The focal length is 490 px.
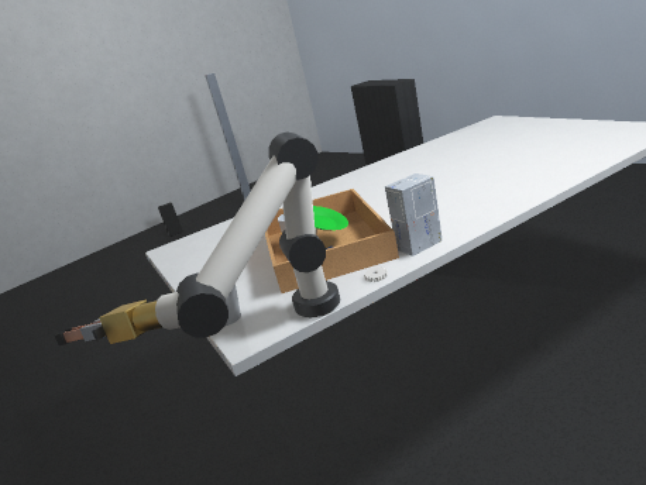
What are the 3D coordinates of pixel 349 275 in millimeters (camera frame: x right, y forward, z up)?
(64, 1179, -80)

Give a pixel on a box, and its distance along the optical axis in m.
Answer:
[413, 213], 1.160 m

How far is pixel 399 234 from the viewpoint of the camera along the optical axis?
120.3cm

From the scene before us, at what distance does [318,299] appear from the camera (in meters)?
1.037

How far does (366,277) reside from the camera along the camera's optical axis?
3.724 feet

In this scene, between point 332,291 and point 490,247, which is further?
point 490,247

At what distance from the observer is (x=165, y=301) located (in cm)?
82.3

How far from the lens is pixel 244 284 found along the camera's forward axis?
1268 millimetres

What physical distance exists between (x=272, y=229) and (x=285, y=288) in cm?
39.2

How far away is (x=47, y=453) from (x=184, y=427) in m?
0.575

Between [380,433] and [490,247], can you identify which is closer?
[380,433]

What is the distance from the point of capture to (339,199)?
1.533m

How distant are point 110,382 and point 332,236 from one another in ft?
5.120

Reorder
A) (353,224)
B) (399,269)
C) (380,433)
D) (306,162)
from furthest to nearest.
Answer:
(380,433)
(353,224)
(399,269)
(306,162)

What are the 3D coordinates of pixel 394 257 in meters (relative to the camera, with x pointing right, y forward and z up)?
(0.176, 1.197, -0.036)

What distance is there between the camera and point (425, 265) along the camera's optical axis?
1147mm

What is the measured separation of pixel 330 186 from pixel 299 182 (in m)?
0.917

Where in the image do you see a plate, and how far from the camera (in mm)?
(329, 219), 1377 mm

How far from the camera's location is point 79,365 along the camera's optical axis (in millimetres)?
2573
